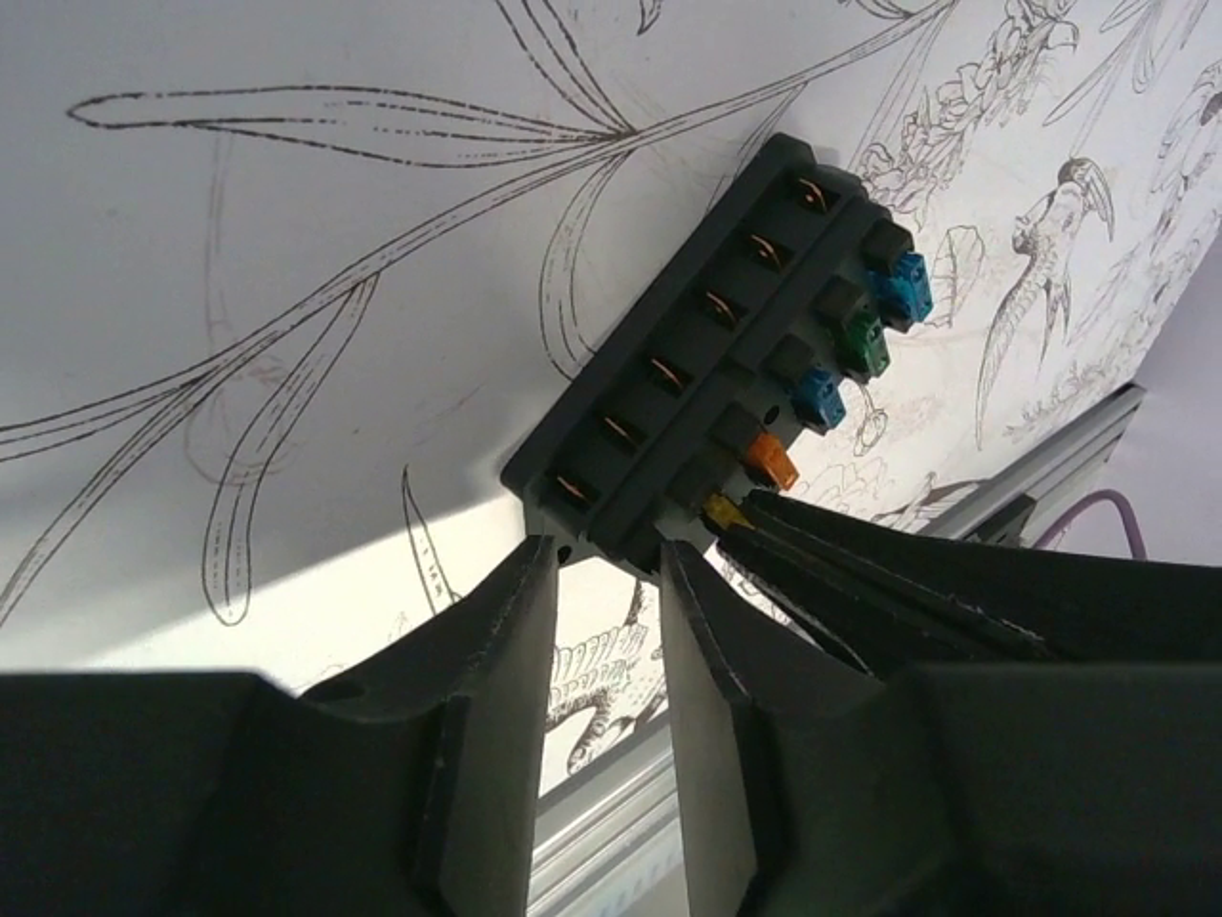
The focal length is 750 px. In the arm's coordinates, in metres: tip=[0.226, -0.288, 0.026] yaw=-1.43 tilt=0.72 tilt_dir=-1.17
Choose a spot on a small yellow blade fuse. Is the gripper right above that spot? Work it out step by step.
Small yellow blade fuse: pixel (722, 514)
Spot straight below the gripper: (574, 545)
Gap right in the picture ≈ 0.026 m
Gap up in the picture ≈ 0.004 m
Picture right, in the arm's axes = (cos(yaw), sin(yaw)) = (cos(-1.43), sin(-1.43)) = (0.140, -0.990)
Picture up, in the arm's axes = (-sin(yaw), cos(yaw)) = (0.990, 0.140)
Move = gap right × picture right + gap up × picture up = 0.026 × (0.140, -0.990) + 0.004 × (0.990, 0.140) = (0.008, -0.025) m
New position = tip + move = (0.226, -0.288) + (0.008, -0.025) = (0.234, -0.313) m
Distance to move = √(0.008² + (-0.025)²) = 0.026 m
Lined up (within 0.02 m)? 0.026 ≥ 0.02, so no
